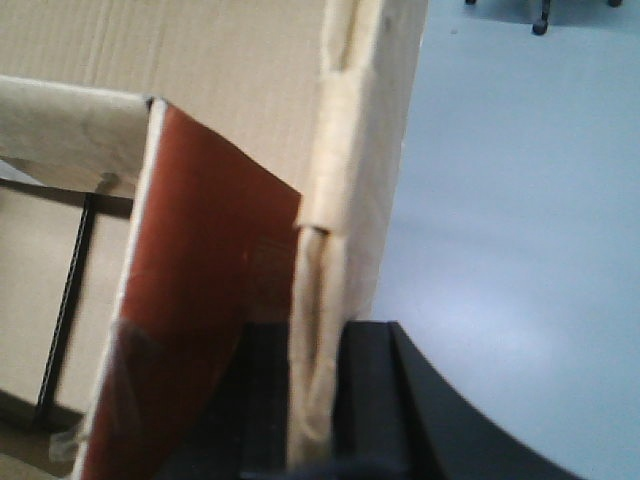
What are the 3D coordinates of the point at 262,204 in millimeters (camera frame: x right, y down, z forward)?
(-20, -7, 168)

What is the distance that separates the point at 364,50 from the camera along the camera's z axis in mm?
93

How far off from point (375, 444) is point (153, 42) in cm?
27.5

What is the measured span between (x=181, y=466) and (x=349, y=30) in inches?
3.09

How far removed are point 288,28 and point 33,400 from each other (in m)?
0.246

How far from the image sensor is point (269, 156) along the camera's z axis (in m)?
0.265

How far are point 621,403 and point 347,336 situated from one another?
45.34 inches

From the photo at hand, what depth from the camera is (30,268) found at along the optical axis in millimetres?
277

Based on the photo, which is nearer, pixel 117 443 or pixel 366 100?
pixel 366 100

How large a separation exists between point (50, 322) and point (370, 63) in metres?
0.250

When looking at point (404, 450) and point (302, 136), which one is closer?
point (404, 450)

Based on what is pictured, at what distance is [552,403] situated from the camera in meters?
1.195

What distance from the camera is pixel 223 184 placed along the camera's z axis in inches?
5.45

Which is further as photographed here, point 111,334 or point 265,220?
point 265,220

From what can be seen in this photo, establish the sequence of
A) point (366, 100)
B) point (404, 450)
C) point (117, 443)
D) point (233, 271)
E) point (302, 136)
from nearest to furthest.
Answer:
point (404, 450) < point (366, 100) < point (117, 443) < point (233, 271) < point (302, 136)

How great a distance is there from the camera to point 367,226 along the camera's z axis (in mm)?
133

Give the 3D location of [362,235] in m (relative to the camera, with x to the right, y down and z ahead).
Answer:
(0.011, 0.003, 0.122)

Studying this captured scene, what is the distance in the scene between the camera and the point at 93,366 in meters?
0.264

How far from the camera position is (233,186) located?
0.144 meters

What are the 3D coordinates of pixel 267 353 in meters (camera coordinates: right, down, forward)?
(-0.010, 0.025, 0.095)

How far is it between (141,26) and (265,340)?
254 millimetres

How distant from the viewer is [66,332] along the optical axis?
0.269 meters

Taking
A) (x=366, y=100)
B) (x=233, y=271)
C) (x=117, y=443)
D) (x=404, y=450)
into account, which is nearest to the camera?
(x=404, y=450)
